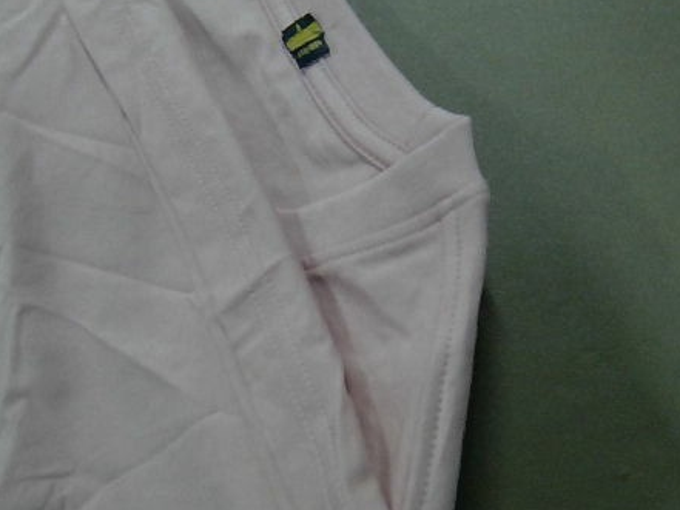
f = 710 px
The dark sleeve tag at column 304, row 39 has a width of 1.2 cm.
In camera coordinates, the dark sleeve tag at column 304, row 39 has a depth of 23.2 cm.
